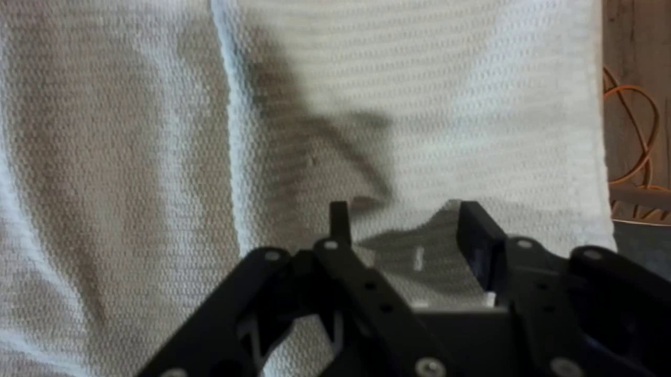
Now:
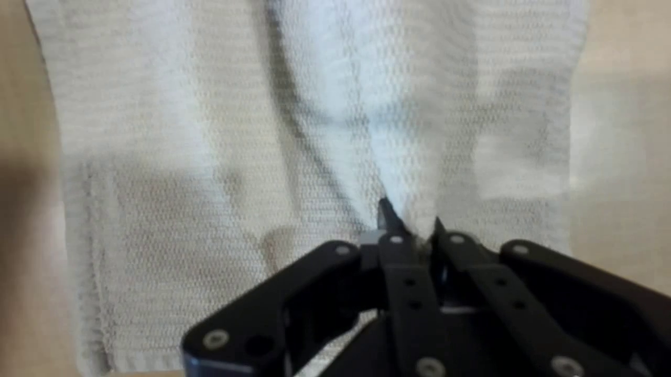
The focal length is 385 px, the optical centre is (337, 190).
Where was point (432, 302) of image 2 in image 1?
on the gripper
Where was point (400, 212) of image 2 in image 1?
moved
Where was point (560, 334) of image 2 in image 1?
on the gripper
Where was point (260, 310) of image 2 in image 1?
on the gripper
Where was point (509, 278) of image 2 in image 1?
on the gripper
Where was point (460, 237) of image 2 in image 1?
on the gripper
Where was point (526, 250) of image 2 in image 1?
on the gripper
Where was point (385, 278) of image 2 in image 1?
on the gripper
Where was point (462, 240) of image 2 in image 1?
on the gripper
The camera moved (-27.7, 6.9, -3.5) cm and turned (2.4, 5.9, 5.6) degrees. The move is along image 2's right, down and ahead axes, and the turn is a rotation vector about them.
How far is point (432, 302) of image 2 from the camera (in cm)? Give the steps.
In image 1: it moves with the camera, so can't triangulate
Depth by eye ≈ 9.1 cm
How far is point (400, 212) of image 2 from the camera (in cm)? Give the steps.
In image 1: it moved, so can't triangulate
Depth by eye ≈ 14.4 cm
